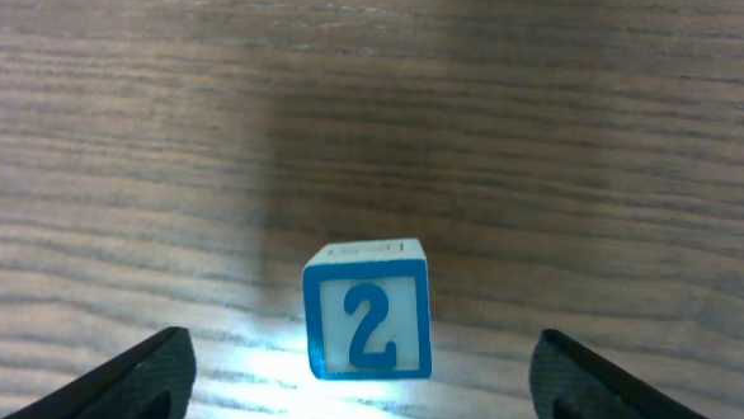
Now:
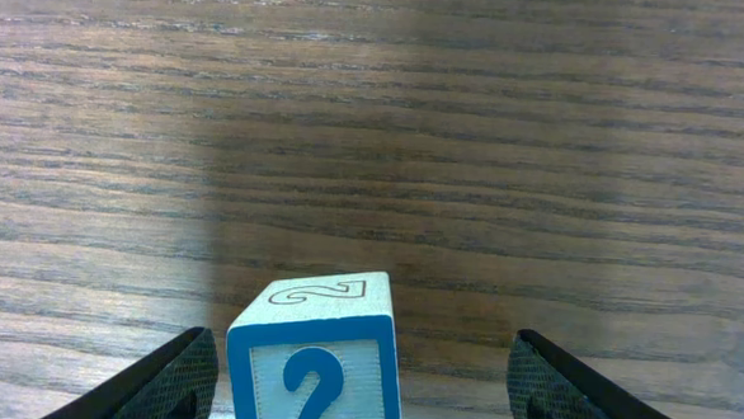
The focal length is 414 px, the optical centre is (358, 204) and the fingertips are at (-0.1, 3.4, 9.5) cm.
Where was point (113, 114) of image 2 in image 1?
[206, 111]
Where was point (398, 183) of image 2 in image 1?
[429, 169]
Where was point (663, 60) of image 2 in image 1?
[644, 75]
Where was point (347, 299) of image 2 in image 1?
[390, 251]
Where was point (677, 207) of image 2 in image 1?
[655, 193]
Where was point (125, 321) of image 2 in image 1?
[207, 275]
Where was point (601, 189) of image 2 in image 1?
[593, 178]
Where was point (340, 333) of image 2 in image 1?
[387, 272]
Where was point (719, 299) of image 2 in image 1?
[689, 269]
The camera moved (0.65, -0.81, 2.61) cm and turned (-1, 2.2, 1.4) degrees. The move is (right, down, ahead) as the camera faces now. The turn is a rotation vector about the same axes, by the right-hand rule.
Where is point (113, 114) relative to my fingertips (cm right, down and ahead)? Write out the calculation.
In image 1: (206, 111)
Lens distortion: small
Without the rotation = (206, 111) rotated by (1, -2.2, -1.4) degrees = (185, 106)
Disparity in x = 185 - 113 = 72 px
Pixels from centre = 185 - 358 = -173 px
Depth = (focal length * move right - pixels from centre * move ahead) / disparity = (414 * 0.65 - (-173) * 2.61) / 72 = (269.1 - (-451.53)) / 72 = 720.63 / 72 = 10.0 cm
Right of the camera = (x - centre x) * depth / focal length = (113 - 358) * 10.0 / 414 = -5.9 cm
Down from the camera = (y - centre y) * depth / focal length = (114 - 204) * 10.0 / 414 = -2.2 cm
Offset = (right, down, depth) - fingertips = (-5.9, -2.2, 10.0) - (-0.1, 3.4, 9.5) = (-5.8, -5.6, 0.5) cm
Between the fingers? no
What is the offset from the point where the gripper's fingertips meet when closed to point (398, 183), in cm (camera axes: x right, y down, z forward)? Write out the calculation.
In image 1: (429, 169)
Lens distortion: small
Without the rotation = (429, 169) rotated by (1, -2.2, -1.4) degrees = (412, 160)
Disparity in y = 160 - 183 = -23 px
Pixels from centre = 160 - 204 = -44 px
Depth = (focal length * move down - pixels from centre * move ahead) / disparity = (414 * (-0.81) - (-44) * 2.61) / (-23) = (-335.34 - (-114.84)) / (-23) = -220.5 / (-23) = 9.6 cm
Right of the camera = (x - centre x) * depth / focal length = (398 - 358) * 9.6 / 414 = 0.9 cm
Down from the camera = (y - centre y) * depth / focal length = (183 - 204) * 9.6 / 414 = -0.5 cm
Offset = (right, down, depth) - fingertips = (0.9, -0.5, 9.6) - (-0.1, 3.4, 9.5) = (1.0, -3.9, 0.1) cm
Between the fingers? no
